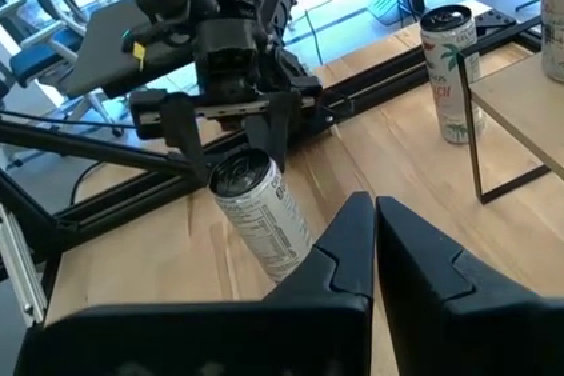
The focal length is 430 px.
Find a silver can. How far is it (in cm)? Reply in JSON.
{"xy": [255, 200], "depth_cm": 35.8}
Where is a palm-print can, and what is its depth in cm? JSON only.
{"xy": [447, 23], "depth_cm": 44.6}
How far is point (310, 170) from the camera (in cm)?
57.5
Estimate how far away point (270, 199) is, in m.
0.366
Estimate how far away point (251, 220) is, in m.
0.368
